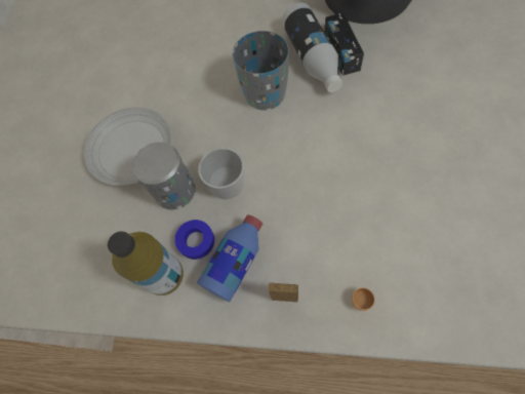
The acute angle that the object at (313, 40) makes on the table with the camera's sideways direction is 71°.
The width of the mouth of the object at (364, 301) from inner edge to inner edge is 3 centimeters.
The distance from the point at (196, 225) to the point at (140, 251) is 16 centimeters.
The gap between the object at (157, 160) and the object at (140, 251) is 8 centimeters.
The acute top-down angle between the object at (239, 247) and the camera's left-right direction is 62°.
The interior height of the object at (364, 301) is 2 centimeters.
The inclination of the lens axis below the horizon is 65°.
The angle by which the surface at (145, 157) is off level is 0°.
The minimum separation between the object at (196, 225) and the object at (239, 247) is 2 centimeters.
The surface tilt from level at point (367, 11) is 77°.
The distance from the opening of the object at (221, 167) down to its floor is 5 centimeters.
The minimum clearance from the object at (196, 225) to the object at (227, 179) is 5 centimeters.
